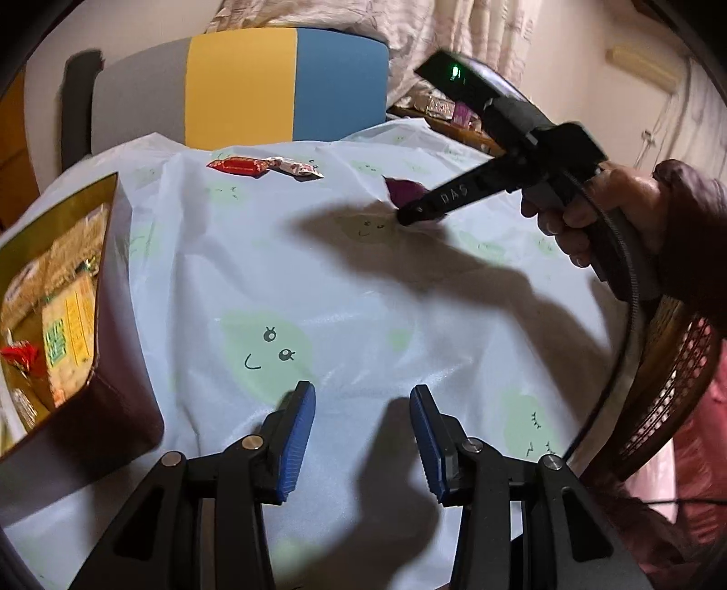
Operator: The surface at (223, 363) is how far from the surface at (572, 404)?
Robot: 0.221 m
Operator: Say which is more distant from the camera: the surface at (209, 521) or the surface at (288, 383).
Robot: The surface at (288, 383)
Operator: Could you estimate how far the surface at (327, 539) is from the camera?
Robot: 0.085 m
